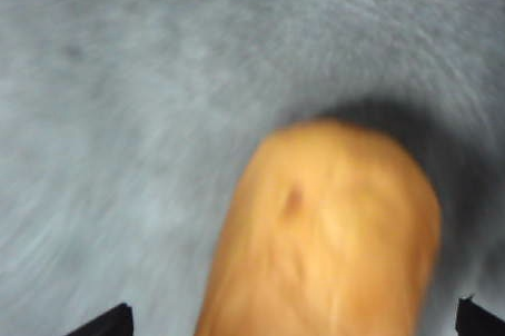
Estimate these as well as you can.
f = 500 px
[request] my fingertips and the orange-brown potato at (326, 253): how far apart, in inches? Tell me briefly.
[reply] Distance from the claw tips to the orange-brown potato at (326, 253) is estimated at 1.4 in.
